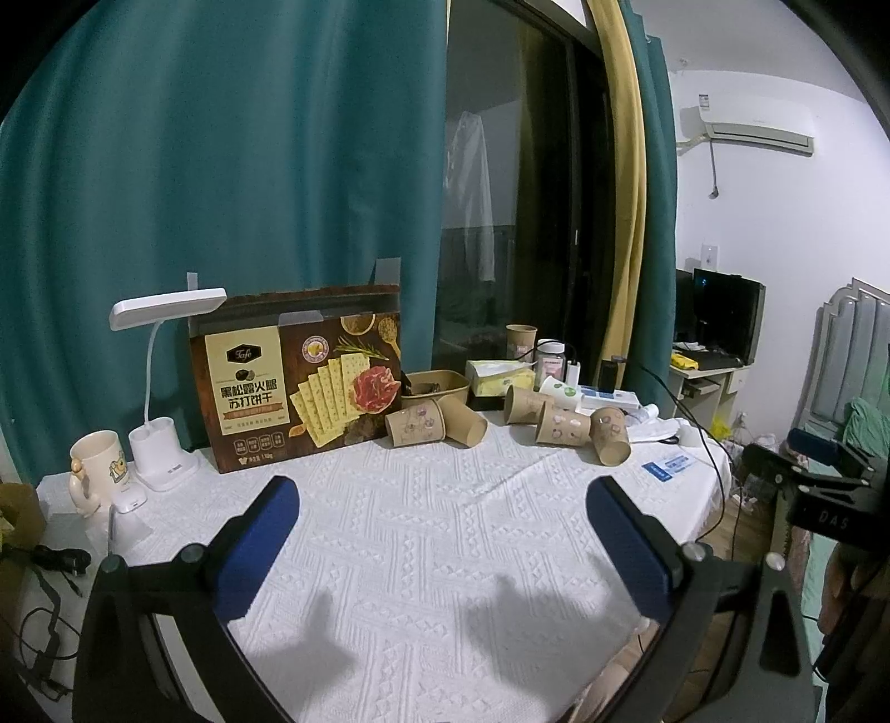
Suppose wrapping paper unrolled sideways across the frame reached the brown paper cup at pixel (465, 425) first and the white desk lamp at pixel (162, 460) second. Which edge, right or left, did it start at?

right

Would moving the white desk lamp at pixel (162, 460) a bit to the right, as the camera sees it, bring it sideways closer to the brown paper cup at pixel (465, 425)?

yes

